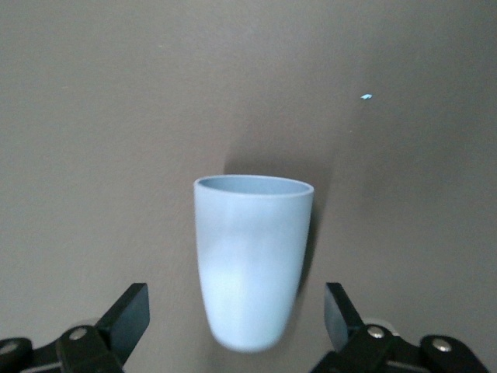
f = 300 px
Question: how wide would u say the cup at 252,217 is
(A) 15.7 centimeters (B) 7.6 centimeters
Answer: (B)

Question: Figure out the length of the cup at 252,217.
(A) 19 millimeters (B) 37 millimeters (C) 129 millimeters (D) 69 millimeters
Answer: (C)

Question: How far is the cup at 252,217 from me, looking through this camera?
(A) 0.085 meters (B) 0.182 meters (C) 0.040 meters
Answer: (B)

